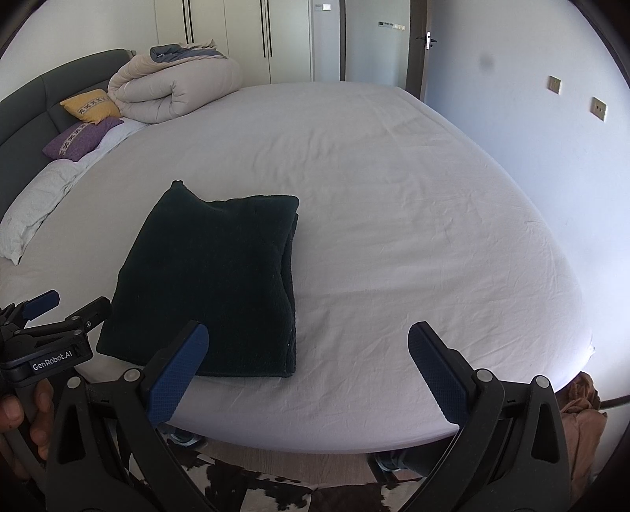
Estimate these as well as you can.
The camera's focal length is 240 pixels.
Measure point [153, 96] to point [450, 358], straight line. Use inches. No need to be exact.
63 inches
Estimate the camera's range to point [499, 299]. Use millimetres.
239 millimetres
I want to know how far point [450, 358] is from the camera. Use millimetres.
73 millimetres
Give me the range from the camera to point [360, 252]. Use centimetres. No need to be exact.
30 centimetres
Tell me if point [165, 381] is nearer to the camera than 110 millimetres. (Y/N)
Y
